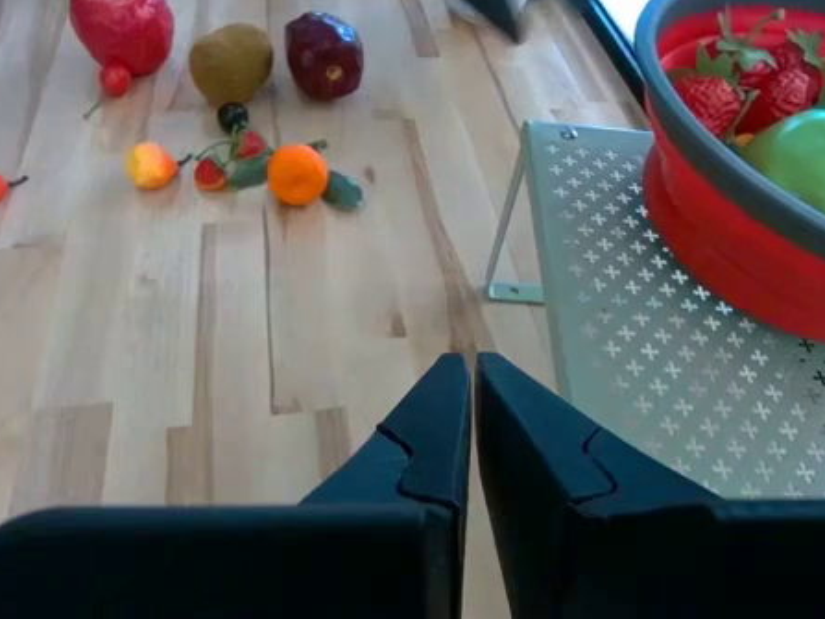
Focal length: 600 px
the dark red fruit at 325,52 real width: 63 mm
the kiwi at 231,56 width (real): 68 mm
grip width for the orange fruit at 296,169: 42 mm
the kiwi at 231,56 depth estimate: 477 mm
